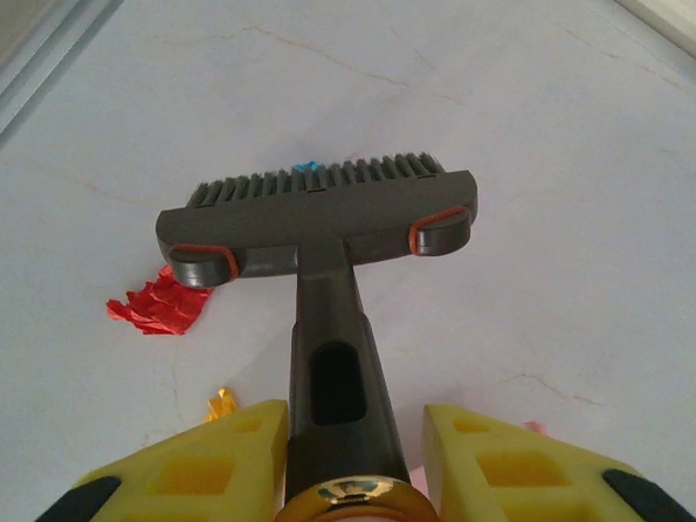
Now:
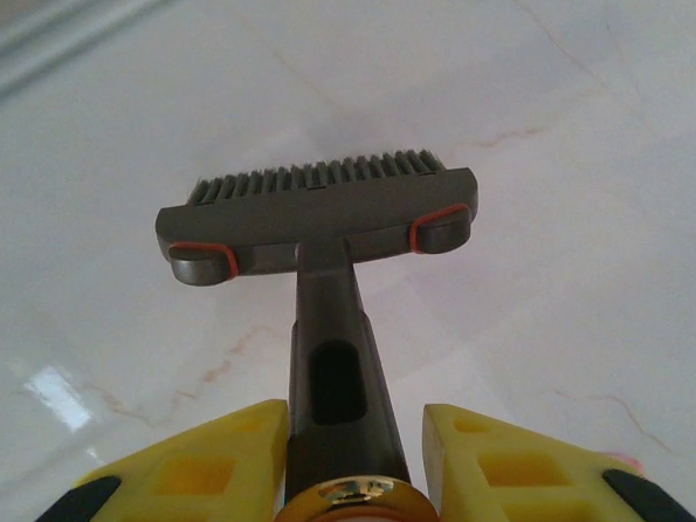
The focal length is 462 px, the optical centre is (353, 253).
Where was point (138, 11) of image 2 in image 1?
out of view
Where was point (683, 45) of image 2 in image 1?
[476, 15]
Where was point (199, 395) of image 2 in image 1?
hidden
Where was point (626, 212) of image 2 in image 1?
hidden
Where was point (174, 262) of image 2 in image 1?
moved
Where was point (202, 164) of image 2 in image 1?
[51, 306]
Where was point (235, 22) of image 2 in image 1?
[38, 170]
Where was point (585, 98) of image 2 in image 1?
[394, 104]
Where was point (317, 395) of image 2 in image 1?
on the gripper
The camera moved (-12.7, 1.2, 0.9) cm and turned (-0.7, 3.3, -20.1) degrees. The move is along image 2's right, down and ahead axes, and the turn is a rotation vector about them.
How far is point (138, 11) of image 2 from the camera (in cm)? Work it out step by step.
Same point in image 1: out of view, so can't triangulate
Estimated depth ≈ 28.4 cm
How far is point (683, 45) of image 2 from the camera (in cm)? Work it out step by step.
Same point in image 1: (476, 15)
Lens distortion: small
Without the rotation = (476, 15) rotated by (0.7, -3.3, 20.1) degrees = (523, 64)
Disparity in x = 523 - 683 = -160 px
Pixels from centre = 523 - 353 = 170 px
Depth = (focal length * move right - pixels from centre * move ahead) / disparity = (462 * (-12.7) - 170 * 0.9) / (-160) = (-5867.4 - 153) / (-160) = -6020.4 / (-160) = 37.6 cm
